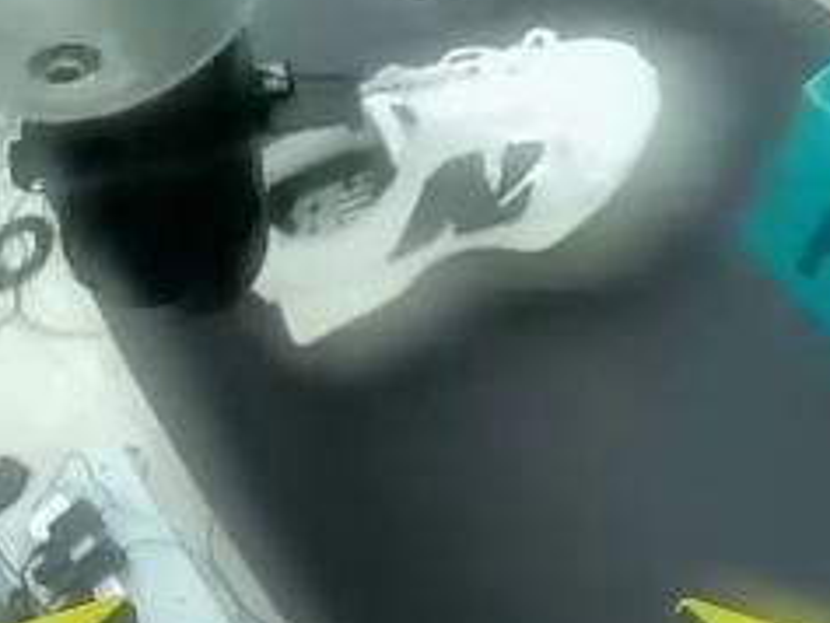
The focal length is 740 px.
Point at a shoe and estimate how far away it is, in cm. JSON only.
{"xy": [488, 145], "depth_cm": 37.9}
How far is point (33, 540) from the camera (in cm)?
109.4
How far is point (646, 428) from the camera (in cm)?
45.0
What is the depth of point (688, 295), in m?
0.485
